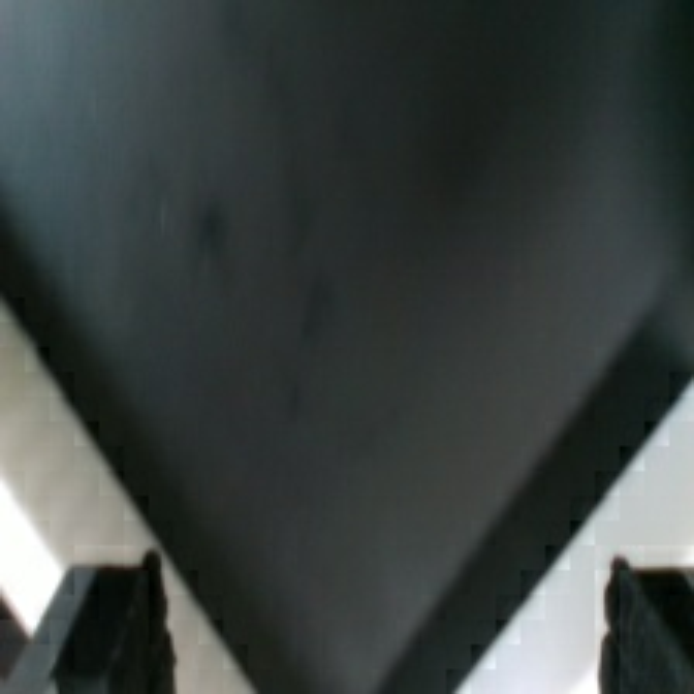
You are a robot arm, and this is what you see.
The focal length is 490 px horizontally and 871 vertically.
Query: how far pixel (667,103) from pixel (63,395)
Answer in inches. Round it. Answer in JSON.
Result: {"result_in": 8}
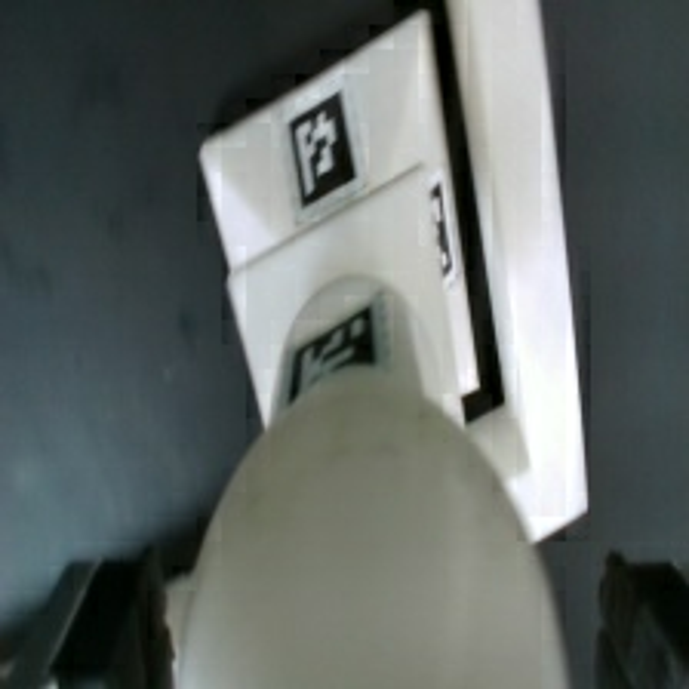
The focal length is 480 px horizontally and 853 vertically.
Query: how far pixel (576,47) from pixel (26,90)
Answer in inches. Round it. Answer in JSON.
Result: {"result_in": 8}
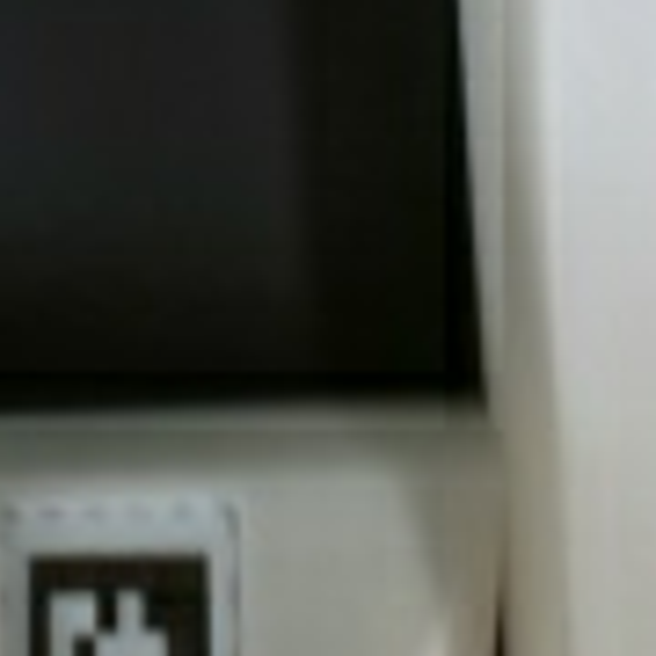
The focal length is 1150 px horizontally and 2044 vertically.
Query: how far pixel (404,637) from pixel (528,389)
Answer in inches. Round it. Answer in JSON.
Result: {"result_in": 1}
